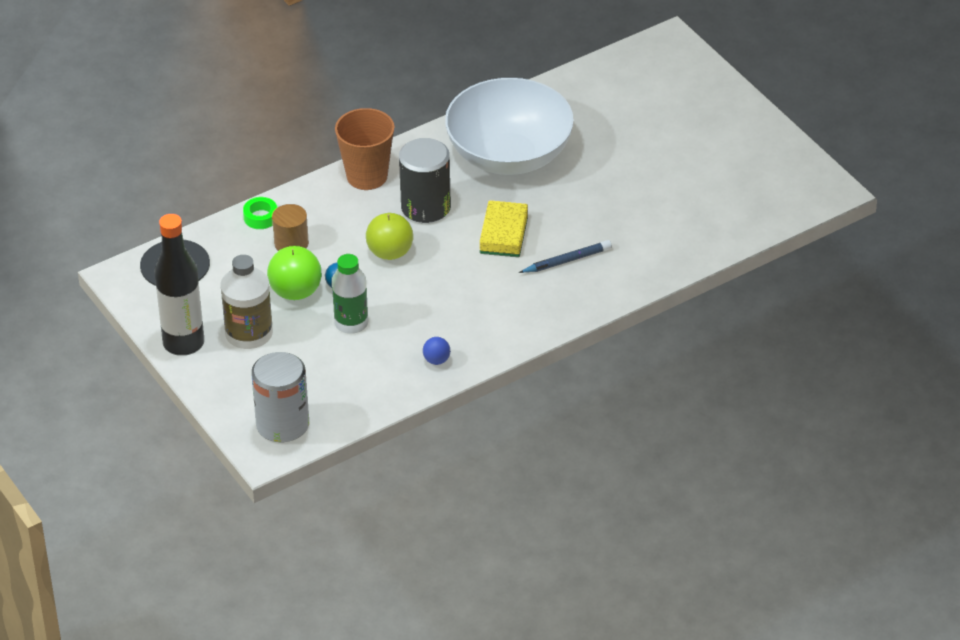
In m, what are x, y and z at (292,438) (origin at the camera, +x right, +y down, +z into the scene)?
(-0.258, 0.163, 4.403)

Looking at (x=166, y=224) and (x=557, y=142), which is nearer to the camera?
(x=166, y=224)

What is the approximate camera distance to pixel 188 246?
4.687 m

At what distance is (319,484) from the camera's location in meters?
5.299

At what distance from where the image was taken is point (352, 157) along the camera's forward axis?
472.2cm

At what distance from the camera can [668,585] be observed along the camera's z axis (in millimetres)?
5132

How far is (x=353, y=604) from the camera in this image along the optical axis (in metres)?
5.113

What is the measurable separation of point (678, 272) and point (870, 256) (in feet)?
3.640

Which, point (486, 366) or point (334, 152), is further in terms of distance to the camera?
point (334, 152)

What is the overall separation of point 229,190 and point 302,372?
4.969 feet

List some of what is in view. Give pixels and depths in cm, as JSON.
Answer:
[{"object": "cylinder", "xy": [290, 226], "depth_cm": 463.9}, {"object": "can", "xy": [425, 180], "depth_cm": 465.6}]

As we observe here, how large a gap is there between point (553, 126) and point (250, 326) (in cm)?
62.2

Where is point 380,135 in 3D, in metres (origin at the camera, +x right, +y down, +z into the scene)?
(-0.148, -0.275, 4.777)

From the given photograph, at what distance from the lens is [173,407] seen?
543.0 cm

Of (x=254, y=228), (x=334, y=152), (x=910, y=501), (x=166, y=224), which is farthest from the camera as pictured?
(x=334, y=152)

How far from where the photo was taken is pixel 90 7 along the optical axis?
6.201 m

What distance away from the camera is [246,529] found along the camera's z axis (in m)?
5.230

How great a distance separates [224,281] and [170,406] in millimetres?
979
